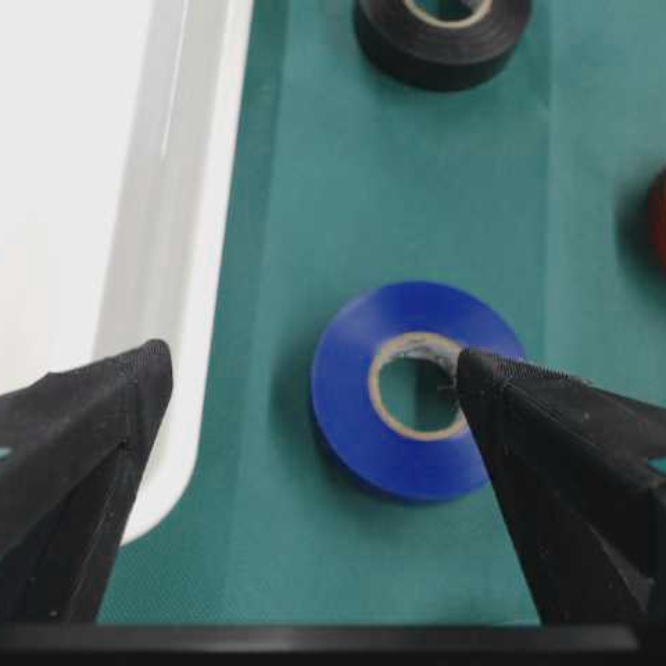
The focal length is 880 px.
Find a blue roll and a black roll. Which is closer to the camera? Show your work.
Blue roll: at (405, 319), depth ≈ 29.8 cm
Black roll: at (433, 54), depth ≈ 33.7 cm
Compare the depths: 29.8 < 33.7
Closer to the camera: blue roll
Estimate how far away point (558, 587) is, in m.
0.128
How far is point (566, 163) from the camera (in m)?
0.346
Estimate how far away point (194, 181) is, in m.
0.287
